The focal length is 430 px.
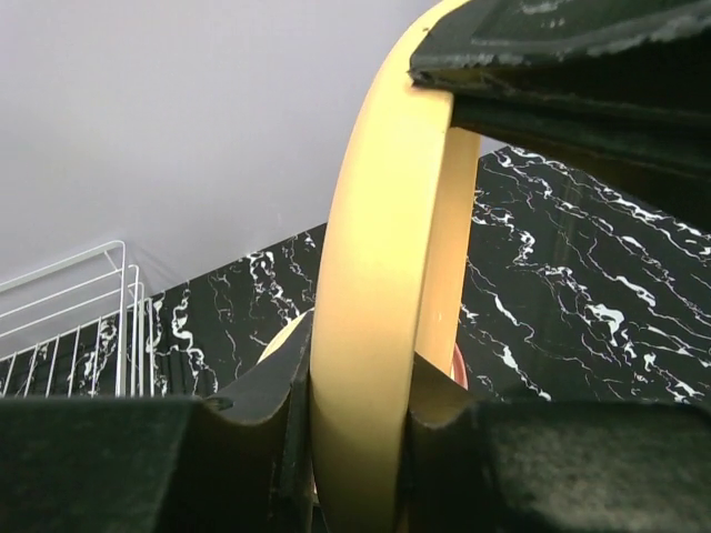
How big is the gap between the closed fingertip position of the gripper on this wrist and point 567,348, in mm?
392

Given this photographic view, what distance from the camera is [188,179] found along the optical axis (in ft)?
1.833

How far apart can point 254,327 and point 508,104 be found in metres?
0.524

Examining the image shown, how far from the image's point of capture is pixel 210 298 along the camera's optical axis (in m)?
0.621

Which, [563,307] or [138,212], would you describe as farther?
[138,212]

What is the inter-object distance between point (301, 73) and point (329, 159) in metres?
0.127

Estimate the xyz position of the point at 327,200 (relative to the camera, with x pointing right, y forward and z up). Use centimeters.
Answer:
(-4.6, 66.8, 10.8)

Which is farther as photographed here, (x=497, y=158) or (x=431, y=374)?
(x=497, y=158)

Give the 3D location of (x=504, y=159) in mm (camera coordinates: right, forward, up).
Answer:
(246, 719, 185)

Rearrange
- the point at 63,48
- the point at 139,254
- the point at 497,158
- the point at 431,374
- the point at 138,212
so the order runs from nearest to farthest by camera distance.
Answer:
the point at 431,374
the point at 63,48
the point at 138,212
the point at 139,254
the point at 497,158

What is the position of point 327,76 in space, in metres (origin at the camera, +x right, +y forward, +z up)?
(-0.038, 0.548, 0.247)

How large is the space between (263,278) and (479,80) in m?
0.578

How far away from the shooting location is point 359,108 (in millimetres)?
593

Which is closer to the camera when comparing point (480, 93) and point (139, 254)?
point (480, 93)

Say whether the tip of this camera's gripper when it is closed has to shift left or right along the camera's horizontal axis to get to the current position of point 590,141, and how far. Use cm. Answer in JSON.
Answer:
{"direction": "right", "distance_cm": 4.1}

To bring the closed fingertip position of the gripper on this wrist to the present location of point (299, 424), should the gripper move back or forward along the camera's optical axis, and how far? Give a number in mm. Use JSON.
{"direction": "back", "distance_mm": 74}

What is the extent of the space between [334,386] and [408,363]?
0.045 feet

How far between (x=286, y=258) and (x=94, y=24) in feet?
1.160

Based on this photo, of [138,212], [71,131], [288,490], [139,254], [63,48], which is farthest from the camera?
[139,254]

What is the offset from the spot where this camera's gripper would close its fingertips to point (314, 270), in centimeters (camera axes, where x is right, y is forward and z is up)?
(-5.8, 47.2, 2.0)

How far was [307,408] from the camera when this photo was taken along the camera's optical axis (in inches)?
3.32

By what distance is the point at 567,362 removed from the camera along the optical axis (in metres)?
0.451

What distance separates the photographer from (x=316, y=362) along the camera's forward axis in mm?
76

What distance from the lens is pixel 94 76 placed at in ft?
1.476

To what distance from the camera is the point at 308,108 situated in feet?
1.853

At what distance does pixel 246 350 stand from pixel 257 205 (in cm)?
20.9

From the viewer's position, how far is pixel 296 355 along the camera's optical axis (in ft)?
0.334
